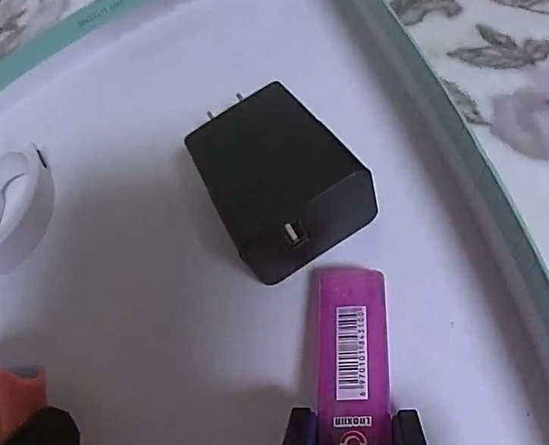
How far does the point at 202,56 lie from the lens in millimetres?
207

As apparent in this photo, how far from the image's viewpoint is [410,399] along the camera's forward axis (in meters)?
0.124

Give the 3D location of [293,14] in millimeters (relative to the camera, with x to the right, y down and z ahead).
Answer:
(5, -99, 205)

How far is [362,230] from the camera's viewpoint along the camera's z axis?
0.150 m

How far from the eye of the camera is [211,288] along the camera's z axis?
156 millimetres

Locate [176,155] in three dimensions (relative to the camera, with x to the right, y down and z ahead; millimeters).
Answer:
(-40, -28, 185)

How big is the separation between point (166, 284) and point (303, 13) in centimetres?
13.6

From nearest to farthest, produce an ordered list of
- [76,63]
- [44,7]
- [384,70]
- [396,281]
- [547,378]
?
[547,378] → [396,281] → [384,70] → [76,63] → [44,7]

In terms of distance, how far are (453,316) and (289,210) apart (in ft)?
0.193

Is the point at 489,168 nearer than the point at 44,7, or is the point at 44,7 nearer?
the point at 489,168

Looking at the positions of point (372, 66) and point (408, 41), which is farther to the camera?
point (372, 66)

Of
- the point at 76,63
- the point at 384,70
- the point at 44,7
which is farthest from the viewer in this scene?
the point at 44,7

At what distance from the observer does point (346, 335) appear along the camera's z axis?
124mm

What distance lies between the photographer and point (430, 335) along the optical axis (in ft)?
0.428

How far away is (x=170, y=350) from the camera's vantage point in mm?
151

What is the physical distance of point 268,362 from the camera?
5.52 inches

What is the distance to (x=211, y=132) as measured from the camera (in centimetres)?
14.9

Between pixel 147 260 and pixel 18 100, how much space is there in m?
0.154

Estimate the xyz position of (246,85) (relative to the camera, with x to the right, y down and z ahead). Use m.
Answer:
(-0.013, -0.058, 0.191)

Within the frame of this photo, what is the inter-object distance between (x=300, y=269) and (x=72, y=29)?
0.184 metres

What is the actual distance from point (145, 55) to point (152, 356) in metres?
0.148

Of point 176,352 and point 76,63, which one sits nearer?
point 176,352

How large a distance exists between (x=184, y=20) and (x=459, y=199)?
16.6 cm
